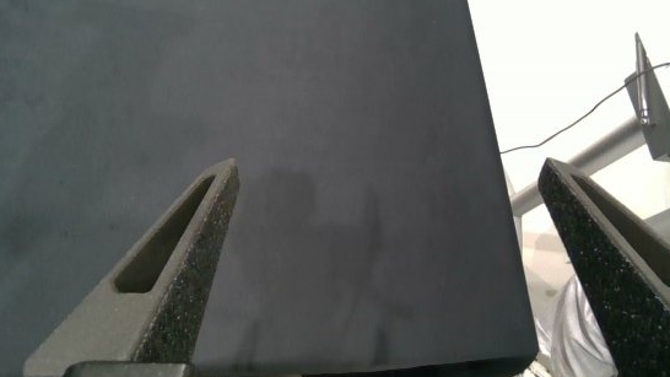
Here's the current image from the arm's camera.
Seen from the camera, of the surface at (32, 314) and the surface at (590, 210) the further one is the surface at (32, 314).
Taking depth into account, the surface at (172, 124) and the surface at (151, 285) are 12 in apart.
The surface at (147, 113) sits 15 in from the camera.
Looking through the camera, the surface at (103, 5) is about 16 in away.
